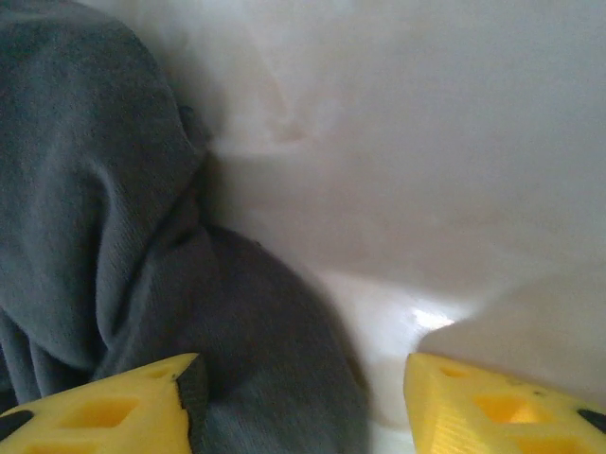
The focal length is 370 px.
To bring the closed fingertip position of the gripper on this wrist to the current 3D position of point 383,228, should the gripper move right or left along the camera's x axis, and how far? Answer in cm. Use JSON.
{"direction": "right", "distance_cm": 1.9}

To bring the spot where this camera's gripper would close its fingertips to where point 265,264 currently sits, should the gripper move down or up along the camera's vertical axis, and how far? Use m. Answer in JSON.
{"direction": "up", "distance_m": 0.026}

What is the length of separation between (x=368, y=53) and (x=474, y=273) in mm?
52

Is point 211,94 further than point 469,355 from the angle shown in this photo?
Yes

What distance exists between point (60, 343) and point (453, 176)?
10.7cm

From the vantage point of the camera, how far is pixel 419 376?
0.081 meters

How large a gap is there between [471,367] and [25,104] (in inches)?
5.07

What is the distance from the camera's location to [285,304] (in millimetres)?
103

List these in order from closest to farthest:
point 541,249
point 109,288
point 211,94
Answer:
1. point 541,249
2. point 109,288
3. point 211,94

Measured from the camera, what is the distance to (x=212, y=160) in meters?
0.123

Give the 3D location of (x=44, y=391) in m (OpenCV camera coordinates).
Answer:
(-0.074, 0.046, 0.105)

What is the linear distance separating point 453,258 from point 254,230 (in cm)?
6.3

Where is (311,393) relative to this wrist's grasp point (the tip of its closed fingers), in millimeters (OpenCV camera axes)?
(2, 7, 3)

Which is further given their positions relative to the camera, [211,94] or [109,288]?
[211,94]

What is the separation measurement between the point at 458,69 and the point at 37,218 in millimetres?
103

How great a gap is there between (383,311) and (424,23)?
0.216 feet

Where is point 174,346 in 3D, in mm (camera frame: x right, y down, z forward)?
(-31, 28, 91)

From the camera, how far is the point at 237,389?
92 mm

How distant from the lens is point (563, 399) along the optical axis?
2.62 inches

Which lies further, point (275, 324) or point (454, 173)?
point (275, 324)

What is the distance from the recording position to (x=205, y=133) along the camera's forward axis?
12.1 cm

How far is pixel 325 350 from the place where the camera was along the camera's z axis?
0.102m

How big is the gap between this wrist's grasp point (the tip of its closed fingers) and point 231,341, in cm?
2.0

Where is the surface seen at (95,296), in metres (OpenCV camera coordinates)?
(-0.056, 0.018, 0.100)

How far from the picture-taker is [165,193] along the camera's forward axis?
96 mm

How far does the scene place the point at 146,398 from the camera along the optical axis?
0.224 feet

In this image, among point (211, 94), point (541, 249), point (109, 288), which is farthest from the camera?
point (211, 94)
